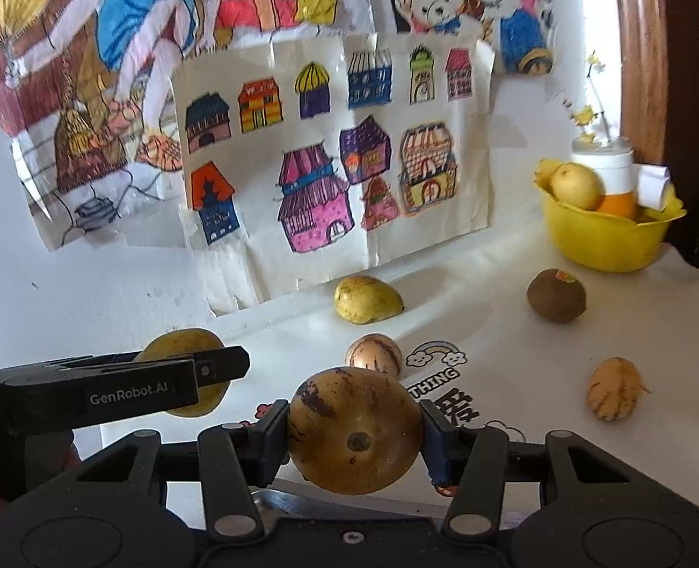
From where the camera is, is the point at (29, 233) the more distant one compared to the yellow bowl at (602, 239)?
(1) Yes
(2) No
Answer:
(2) No
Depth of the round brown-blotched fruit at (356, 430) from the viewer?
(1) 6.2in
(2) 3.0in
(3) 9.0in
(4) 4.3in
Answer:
(4) 4.3in
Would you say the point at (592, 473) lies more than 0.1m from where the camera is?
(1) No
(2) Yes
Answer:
(1) No
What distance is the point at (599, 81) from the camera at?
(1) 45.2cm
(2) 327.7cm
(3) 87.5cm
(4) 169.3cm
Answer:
(1) 45.2cm
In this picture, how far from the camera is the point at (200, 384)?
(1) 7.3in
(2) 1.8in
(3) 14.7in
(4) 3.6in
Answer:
(1) 7.3in
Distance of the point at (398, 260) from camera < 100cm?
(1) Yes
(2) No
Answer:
(1) Yes
